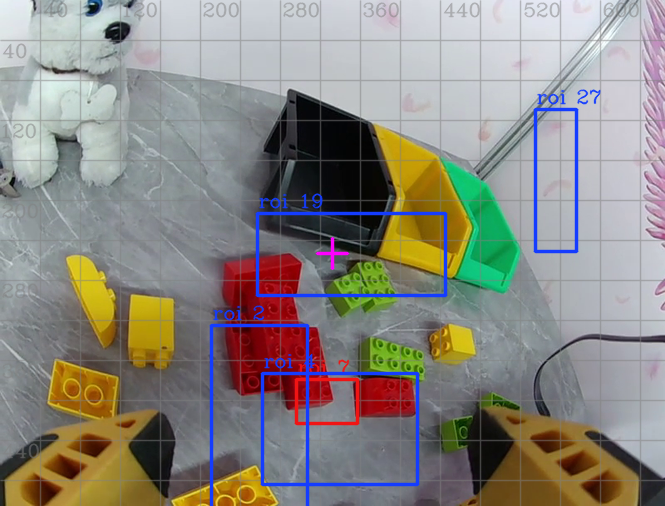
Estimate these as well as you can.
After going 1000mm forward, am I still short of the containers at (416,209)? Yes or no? No
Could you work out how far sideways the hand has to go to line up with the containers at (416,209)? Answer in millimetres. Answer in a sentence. Laterally, the containers at (416,209) lie away from the gripper tips by 135mm right.
